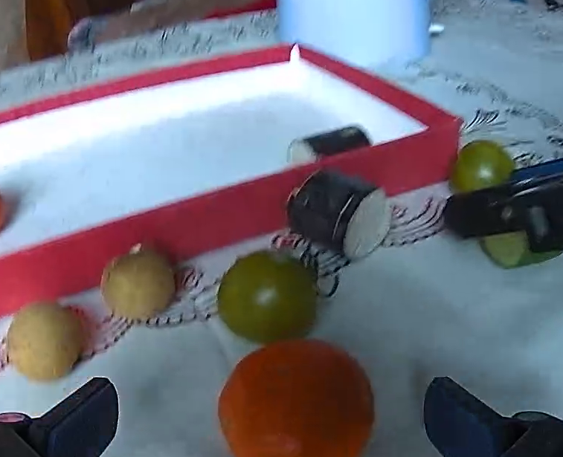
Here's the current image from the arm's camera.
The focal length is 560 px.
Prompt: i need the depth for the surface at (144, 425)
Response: 0.167 meters

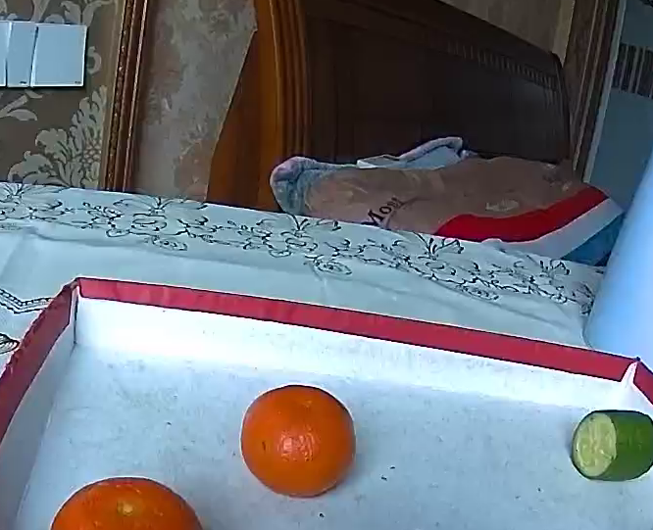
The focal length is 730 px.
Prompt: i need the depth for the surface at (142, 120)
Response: 1.166 meters

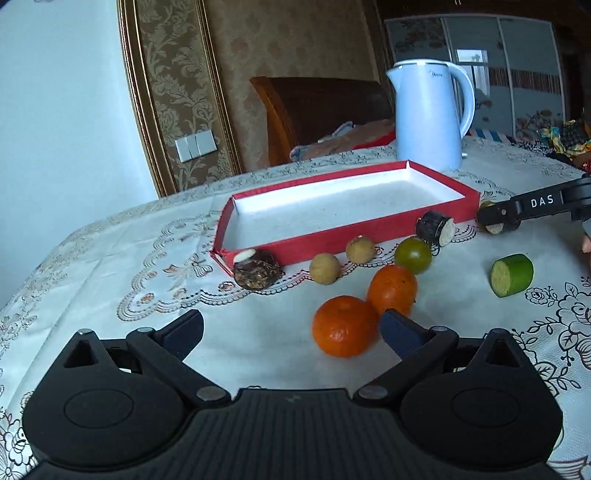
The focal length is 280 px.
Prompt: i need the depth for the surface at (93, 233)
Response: 0.570 meters

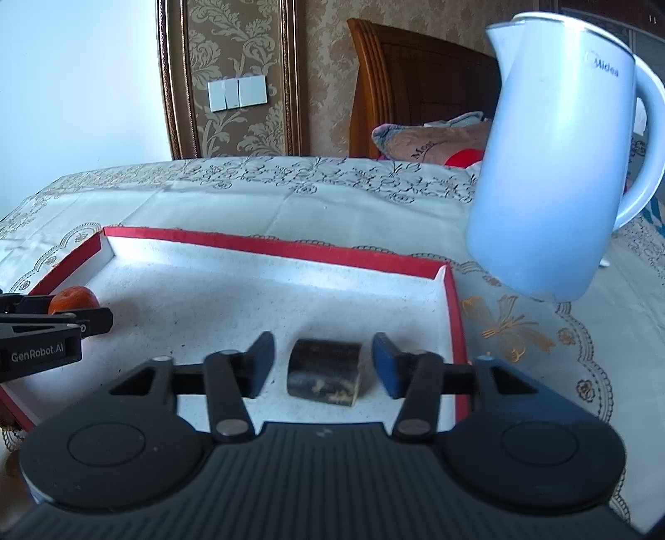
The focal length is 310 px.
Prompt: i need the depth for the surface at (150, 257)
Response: 0.255 meters

